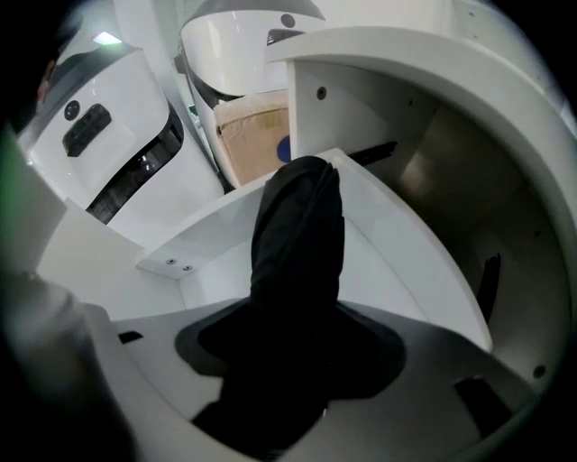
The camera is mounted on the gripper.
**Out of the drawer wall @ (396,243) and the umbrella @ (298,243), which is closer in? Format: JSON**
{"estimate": "umbrella"}

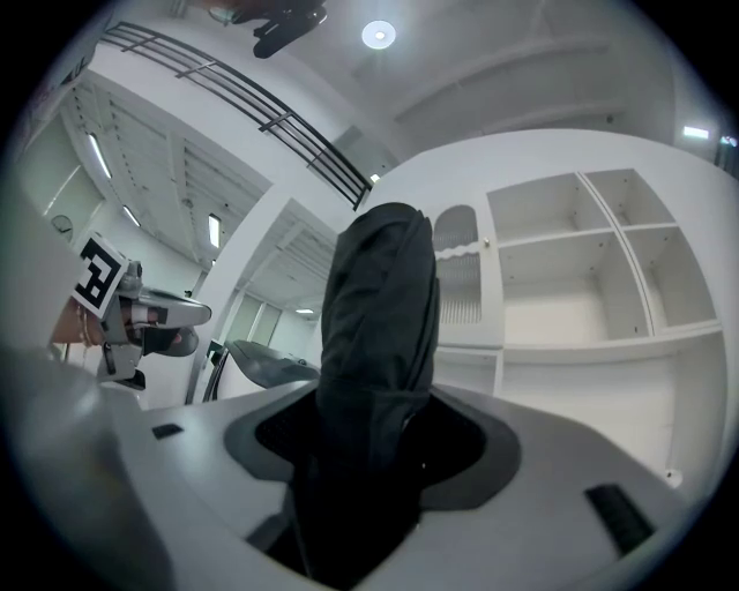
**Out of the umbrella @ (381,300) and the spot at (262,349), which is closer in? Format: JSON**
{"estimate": "umbrella @ (381,300)"}

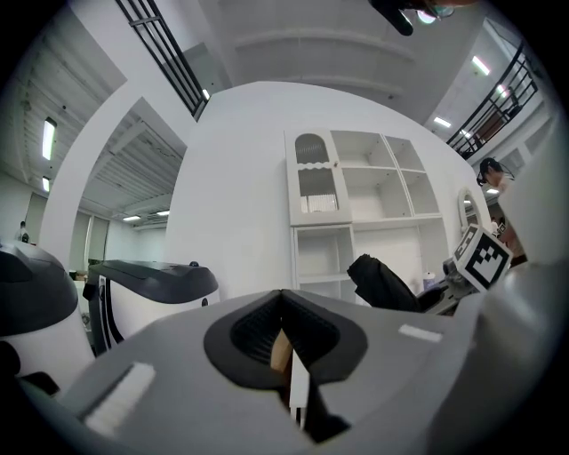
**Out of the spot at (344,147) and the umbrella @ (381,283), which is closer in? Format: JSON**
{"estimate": "umbrella @ (381,283)"}

